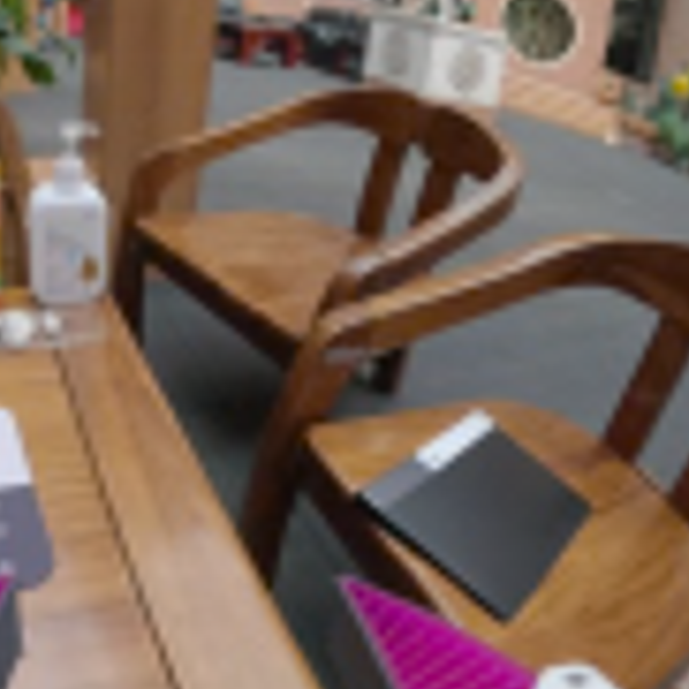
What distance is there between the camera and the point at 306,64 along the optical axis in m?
6.733

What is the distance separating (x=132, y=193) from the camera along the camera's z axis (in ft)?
4.479

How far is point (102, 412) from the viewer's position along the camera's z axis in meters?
0.550

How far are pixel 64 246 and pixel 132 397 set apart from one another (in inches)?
7.92

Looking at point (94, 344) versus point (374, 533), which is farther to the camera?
point (374, 533)

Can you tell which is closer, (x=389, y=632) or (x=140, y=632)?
(x=389, y=632)

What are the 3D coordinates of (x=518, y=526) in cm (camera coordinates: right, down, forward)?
(22.8, 22.2, 79.5)

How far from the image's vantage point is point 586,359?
7.328 feet

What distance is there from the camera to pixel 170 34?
1590 millimetres

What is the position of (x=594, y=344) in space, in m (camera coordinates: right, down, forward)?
(0.943, -0.001, 2.343)

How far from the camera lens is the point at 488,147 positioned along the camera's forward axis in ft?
4.378

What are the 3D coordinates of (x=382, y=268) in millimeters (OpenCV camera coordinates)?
(63, -118, 1040)

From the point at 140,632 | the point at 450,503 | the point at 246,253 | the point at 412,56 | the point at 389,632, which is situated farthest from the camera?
the point at 412,56

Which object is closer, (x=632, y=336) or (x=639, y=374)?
(x=639, y=374)

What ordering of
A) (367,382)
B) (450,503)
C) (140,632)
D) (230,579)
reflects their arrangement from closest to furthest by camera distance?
1. (140,632)
2. (230,579)
3. (450,503)
4. (367,382)

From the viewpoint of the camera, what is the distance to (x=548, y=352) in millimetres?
2207

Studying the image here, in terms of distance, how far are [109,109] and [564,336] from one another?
5.587 feet

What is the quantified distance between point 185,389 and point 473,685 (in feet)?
5.412

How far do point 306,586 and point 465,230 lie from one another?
2.436 feet

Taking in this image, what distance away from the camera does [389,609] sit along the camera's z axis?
14.6 centimetres

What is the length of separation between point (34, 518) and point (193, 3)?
61.06 inches

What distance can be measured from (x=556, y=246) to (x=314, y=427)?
46.7cm

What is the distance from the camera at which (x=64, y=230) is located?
2.118 ft
